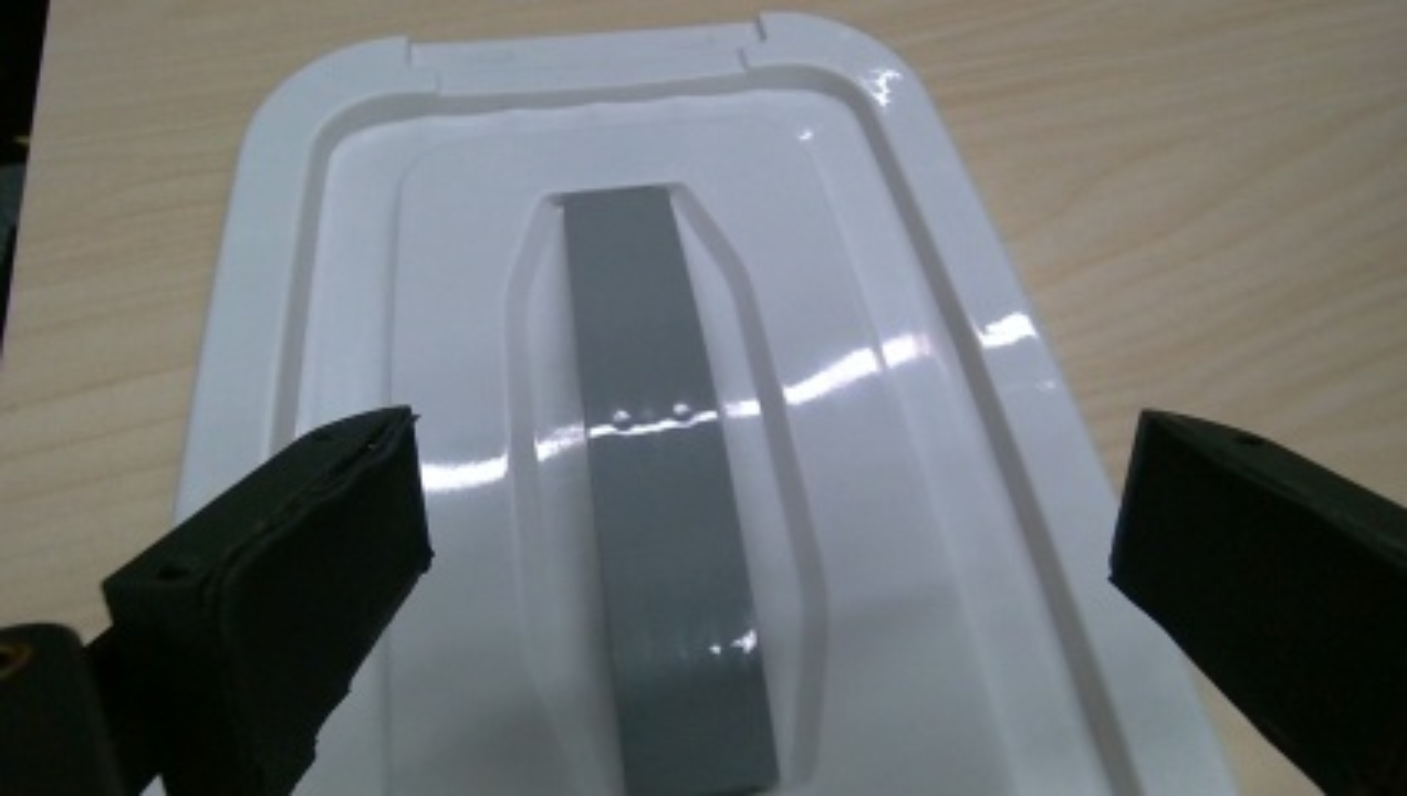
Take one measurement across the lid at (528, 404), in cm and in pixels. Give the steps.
Real size ~ 18.5 cm
Endpoints: (194, 404), (1073, 404)
Apparent size = 1073 - 194 = 879 px
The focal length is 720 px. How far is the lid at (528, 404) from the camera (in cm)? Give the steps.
Distance = focal length * real size / apparent size = 720 * 18.5 / 879 = 15.2 cm
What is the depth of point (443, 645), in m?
0.131
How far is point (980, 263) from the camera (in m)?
0.171
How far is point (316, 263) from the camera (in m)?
0.165
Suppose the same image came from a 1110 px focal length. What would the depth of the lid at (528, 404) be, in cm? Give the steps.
Distance = focal length * real size / apparent size = 1110 * 18.5 / 879 = 23.4 cm
